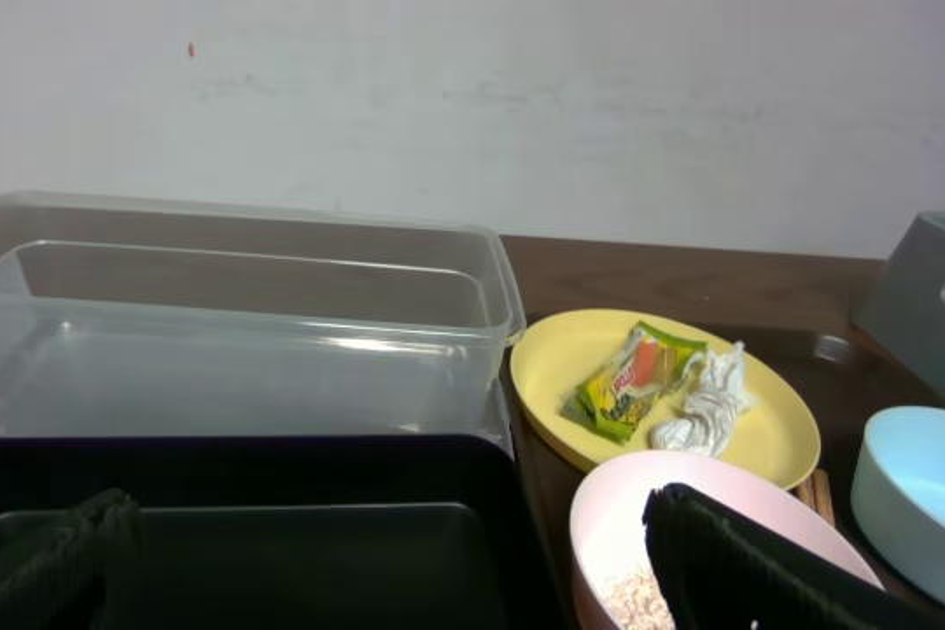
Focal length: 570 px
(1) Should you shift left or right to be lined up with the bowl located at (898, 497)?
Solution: Right.
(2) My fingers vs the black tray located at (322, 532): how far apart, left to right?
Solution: 3 centimeters to the left.
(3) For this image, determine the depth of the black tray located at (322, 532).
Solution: 28 centimeters.
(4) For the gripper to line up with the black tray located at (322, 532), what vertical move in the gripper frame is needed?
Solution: 15 centimeters down.
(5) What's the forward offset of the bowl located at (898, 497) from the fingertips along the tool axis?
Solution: 13 centimeters.
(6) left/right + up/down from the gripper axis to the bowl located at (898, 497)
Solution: 24 centimeters to the right, 12 centimeters down.
